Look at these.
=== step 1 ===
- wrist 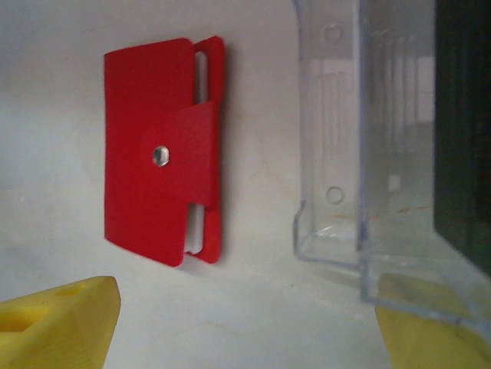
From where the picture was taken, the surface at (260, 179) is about 5.4 inches away.
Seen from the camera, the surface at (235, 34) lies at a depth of 5.5 inches.
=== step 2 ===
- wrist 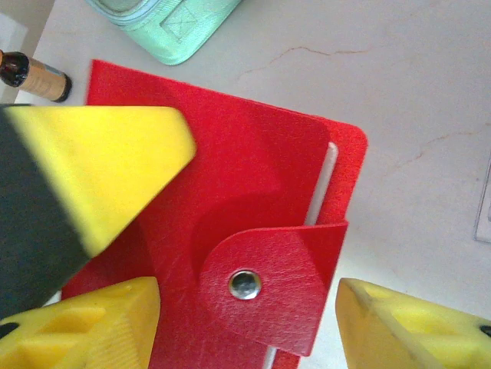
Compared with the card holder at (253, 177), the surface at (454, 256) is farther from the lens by 5.5 inches.
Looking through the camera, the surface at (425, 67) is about 10.0 inches away.
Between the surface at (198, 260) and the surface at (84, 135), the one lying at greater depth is the surface at (198, 260).
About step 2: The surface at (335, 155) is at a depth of 3.7 inches.
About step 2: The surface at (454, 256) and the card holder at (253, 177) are 8.7 inches apart.
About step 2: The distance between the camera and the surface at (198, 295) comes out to 3.7 inches.
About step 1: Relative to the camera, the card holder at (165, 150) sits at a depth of 5.6 inches.
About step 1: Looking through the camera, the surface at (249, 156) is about 5.5 inches away.
